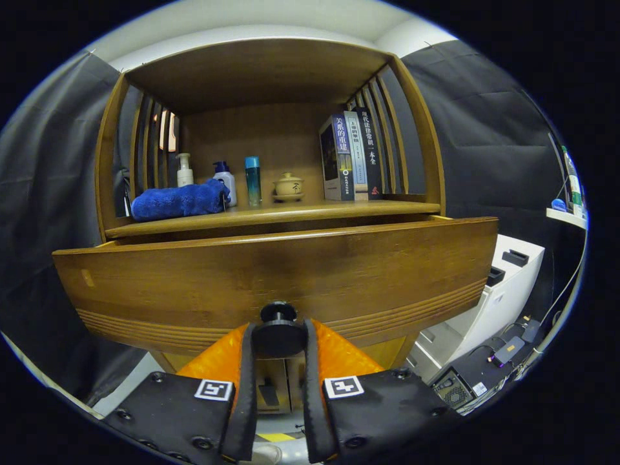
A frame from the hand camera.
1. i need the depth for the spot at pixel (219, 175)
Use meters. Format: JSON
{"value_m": 0.452}
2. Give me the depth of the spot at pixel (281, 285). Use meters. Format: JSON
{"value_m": 0.141}
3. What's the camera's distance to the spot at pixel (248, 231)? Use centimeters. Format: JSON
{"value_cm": 24.8}
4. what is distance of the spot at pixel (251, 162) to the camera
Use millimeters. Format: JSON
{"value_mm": 455}
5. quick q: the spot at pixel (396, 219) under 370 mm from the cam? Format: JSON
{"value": true}
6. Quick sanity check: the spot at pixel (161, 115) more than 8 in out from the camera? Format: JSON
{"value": true}
